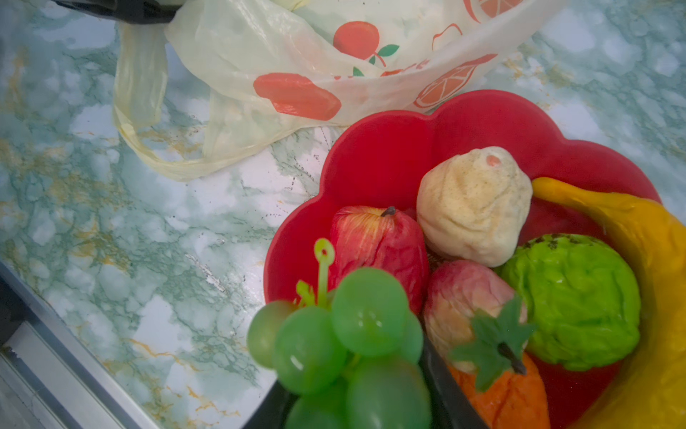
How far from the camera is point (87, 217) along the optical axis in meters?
0.209

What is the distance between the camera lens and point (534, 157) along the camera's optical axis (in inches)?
6.57

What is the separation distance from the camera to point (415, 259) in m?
0.135

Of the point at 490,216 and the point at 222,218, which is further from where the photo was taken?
the point at 222,218

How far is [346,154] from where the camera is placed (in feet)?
0.543

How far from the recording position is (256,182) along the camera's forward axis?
20.9cm

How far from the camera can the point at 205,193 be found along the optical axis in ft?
0.686

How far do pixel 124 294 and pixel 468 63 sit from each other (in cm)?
30.2

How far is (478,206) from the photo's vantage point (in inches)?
5.03

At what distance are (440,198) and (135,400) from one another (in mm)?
267

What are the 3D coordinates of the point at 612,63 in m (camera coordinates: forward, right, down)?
(0.219, 0.235, -0.126)

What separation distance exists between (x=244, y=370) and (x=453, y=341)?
0.162 metres

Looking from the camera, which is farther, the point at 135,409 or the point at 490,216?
the point at 135,409

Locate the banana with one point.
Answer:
(653, 238)

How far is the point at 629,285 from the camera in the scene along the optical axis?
0.122 metres

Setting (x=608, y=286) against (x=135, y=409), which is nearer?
(x=608, y=286)

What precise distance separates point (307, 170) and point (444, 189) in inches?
4.69

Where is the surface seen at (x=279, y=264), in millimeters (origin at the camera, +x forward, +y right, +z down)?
(154, -49, 32)

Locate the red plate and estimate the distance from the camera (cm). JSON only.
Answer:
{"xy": [386, 155], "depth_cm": 17.5}

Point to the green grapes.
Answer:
(367, 311)
